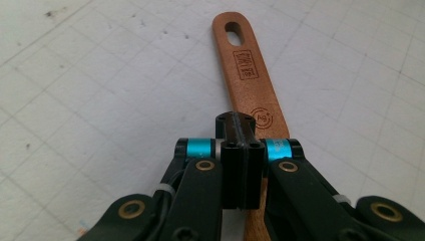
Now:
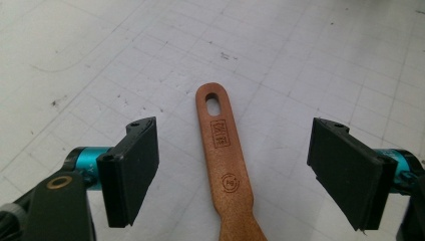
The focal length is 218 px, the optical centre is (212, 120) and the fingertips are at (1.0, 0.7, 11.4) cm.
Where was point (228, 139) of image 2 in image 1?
[255, 70]
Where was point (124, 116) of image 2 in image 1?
[141, 39]
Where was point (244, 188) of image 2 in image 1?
[278, 124]
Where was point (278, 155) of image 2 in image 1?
[323, 96]
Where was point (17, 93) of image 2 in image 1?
out of view
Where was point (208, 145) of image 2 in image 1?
[233, 76]
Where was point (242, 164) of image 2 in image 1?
[274, 98]
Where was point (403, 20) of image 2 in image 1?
out of view
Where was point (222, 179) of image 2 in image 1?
[251, 114]
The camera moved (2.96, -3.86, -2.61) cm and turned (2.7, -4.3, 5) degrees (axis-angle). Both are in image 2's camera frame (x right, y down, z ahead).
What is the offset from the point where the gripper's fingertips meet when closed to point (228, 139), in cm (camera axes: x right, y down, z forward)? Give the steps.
In image 1: (255, 70)
Lens distortion: small
With the camera's turn undone = (255, 70) rotated by (-2.7, 4.3, -5) degrees = (268, 76)
Disparity in y = 76 - 139 = -63 px
Pixels from centre = 76 - 120 = -44 px
Depth = (focal length × move down - pixels from centre × move ahead) / disparity = (218 × (-3.86) - (-44) × (-2.61)) / (-63) = (-841.48 - 114.84) / (-63) = -956.32 / (-63) = 15.2 cm
Right of the camera = (x - centre x) × depth / focal length = (228 - 212) × 15.2 / 218 = 1.1 cm
Down from the camera = (y - centre y) × depth / focal length = (139 - 120) × 15.2 / 218 = 1.3 cm
From the fingertips = (right, down, depth) - fingertips = (1.1, 1.3, 15.2) - (1.0, 0.7, 11.4) = (0.1, 0.6, 3.8) cm
Would closing now pinch that exact spot? no
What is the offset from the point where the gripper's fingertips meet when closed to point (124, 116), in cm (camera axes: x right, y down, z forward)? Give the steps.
In image 1: (141, 39)
Lens distortion: small
With the camera's turn undone = (141, 39) rotated by (-2.7, 4.3, -5) degrees = (154, 58)
Disparity in y = 58 - 116 = -58 px
Pixels from centre = 58 - 120 = -62 px
Depth = (focal length × move down - pixels from centre × move ahead) / disparity = (218 × (-3.86) - (-62) × (-2.61)) / (-58) = (-841.48 - 161.82) / (-58) = -1003.3 / (-58) = 17.3 cm
Right of the camera = (x - centre x) × depth / focal length = (124 - 212) × 17.3 / 218 = -7.0 cm
Down from the camera = (y - centre y) × depth / focal length = (116 - 120) × 17.3 / 218 = -0.3 cm
From the fingertips = (right, down, depth) - fingertips = (-7.0, -0.3, 17.3) - (1.0, 0.7, 11.4) = (-8.0, -1.0, 5.9) cm
Would closing now pinch that exact spot? no
